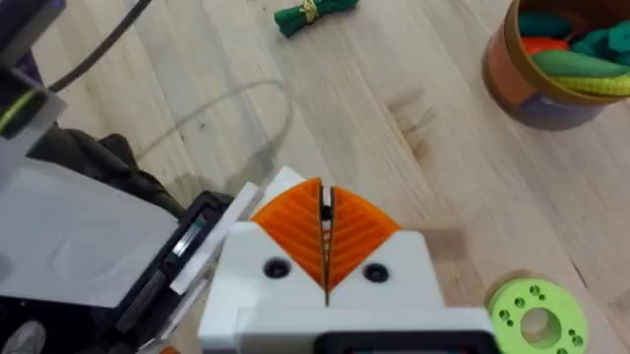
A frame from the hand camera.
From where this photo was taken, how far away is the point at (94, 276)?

Roughly 173 mm from the viewpoint.

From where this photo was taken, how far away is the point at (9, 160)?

Roughly 128 mm from the viewpoint.

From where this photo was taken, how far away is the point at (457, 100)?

Roughly 404 mm from the viewpoint.

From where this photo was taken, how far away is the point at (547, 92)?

Roughly 314 mm from the viewpoint.

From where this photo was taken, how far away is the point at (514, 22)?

Roughly 312 mm from the viewpoint.

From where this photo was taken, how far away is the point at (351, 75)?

Roughly 417 mm from the viewpoint.

